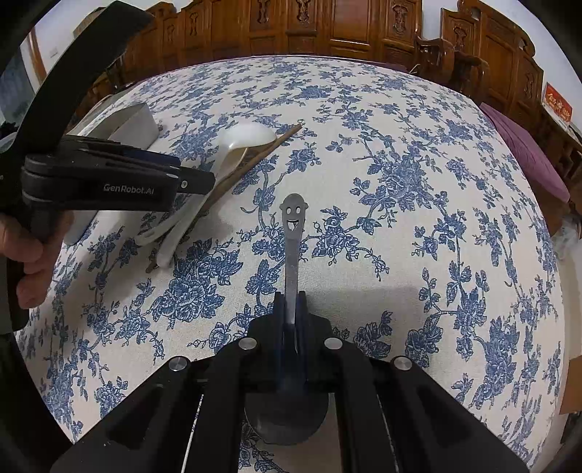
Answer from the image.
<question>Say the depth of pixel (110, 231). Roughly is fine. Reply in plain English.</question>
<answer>The camera sees pixel (110, 231) at a depth of 17 centimeters.</answer>
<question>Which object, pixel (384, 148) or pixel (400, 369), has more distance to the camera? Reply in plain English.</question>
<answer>Of the pair pixel (384, 148) and pixel (400, 369), the one farther out is pixel (384, 148).</answer>
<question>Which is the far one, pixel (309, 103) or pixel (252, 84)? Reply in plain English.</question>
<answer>As for pixel (309, 103) and pixel (252, 84), the farther away is pixel (252, 84).</answer>
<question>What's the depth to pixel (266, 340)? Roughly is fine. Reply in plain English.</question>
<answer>From where the picture was taken, pixel (266, 340) is about 8 centimeters away.</answer>
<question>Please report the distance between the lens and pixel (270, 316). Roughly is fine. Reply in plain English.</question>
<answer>The camera sees pixel (270, 316) at a depth of 10 centimeters.</answer>
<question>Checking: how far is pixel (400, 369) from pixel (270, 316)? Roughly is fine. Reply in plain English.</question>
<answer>The segment joining pixel (400, 369) and pixel (270, 316) has a length of 6 centimeters.</answer>
